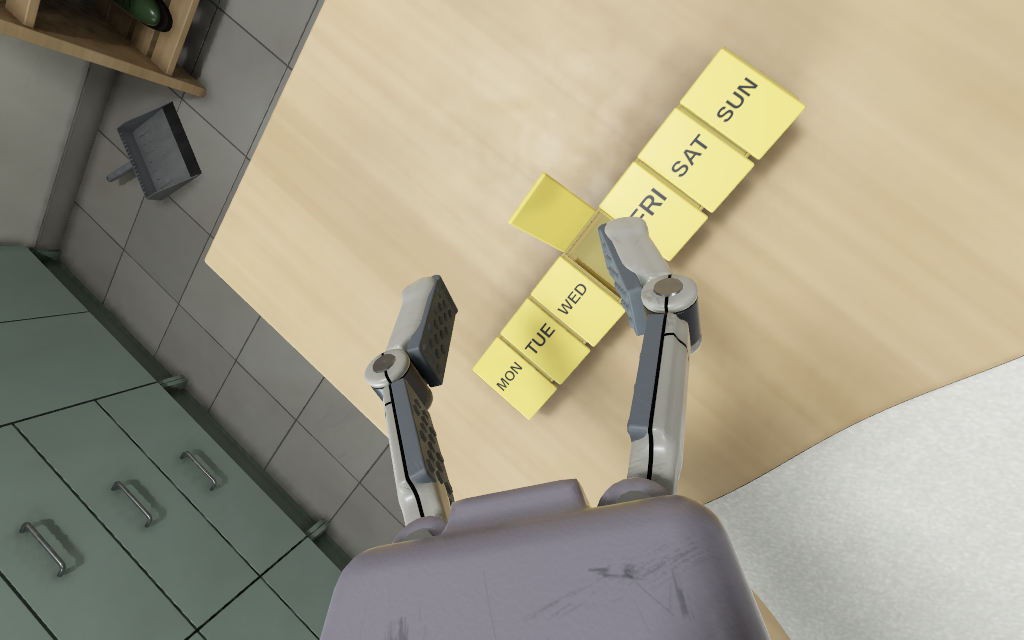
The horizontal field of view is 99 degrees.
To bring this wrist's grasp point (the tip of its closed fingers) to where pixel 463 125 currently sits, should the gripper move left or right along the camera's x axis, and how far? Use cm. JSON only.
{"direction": "left", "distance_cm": 2.9}

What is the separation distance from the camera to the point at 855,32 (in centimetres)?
17.7

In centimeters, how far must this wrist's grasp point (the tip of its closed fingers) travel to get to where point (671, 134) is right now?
10.8

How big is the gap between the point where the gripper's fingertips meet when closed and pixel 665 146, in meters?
0.104

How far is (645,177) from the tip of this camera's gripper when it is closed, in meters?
0.096

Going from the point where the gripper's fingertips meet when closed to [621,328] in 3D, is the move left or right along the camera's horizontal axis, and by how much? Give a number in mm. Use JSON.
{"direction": "right", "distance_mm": 53}

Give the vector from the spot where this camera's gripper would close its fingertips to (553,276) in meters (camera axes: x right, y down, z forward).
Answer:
(0.016, -0.013, 0.078)

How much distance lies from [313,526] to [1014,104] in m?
1.736

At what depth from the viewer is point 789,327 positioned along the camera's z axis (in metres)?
0.202

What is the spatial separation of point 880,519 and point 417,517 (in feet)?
0.761

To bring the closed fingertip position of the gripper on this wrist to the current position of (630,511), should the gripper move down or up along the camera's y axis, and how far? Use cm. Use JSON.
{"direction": "down", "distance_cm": 3.2}

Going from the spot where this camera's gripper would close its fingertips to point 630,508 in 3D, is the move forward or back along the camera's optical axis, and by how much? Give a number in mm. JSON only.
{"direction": "back", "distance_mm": 74}

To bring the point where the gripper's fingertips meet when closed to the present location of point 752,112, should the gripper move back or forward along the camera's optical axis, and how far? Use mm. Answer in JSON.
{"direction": "forward", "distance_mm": 43}

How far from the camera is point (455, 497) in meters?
0.273

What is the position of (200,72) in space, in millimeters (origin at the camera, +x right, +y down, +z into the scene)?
(-962, -765, 1350)

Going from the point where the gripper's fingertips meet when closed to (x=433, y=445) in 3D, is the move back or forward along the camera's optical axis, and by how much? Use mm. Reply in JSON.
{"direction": "back", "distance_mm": 34}

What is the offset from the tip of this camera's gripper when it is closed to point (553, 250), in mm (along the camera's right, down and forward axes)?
(18, -28, 99)

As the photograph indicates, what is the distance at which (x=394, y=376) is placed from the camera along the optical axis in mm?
106

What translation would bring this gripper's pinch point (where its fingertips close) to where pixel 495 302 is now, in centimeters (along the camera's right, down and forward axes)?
(-1.3, -0.2, 11.4)

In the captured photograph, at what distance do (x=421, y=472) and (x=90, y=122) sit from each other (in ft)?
6.946
